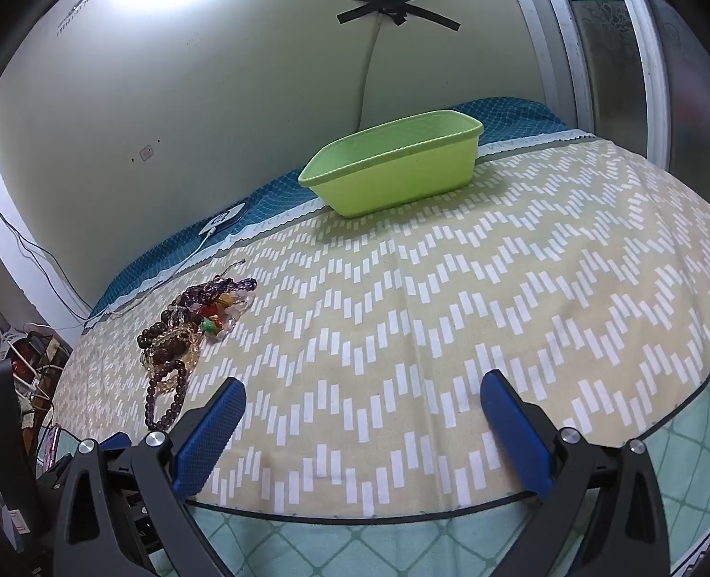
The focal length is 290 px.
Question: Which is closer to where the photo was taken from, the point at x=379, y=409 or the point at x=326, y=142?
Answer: point at x=379, y=409

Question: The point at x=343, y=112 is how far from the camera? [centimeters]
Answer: 39.6

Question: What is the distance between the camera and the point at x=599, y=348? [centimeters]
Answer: 8.9

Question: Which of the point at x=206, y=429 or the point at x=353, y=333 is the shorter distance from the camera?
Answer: point at x=206, y=429

